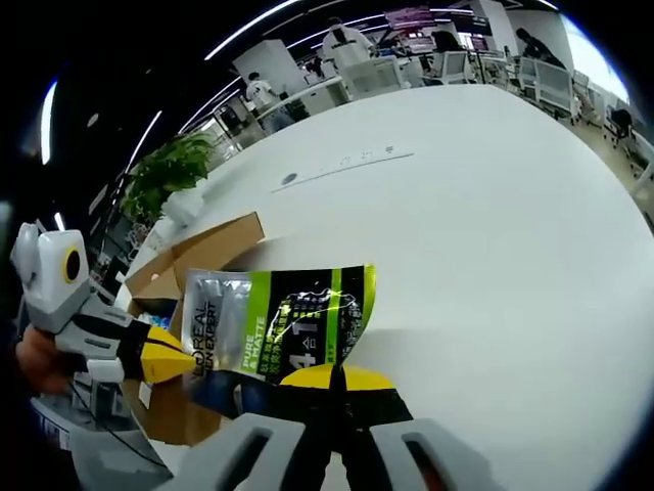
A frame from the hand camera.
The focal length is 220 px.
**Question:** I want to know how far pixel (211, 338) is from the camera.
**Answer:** 14.5 cm

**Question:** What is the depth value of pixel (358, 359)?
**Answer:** 16.5 cm

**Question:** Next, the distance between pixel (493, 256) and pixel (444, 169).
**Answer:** 15.6 cm

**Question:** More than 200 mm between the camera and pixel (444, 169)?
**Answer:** Yes

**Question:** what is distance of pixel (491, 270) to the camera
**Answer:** 15.5 cm

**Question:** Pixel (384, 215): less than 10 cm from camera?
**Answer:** No

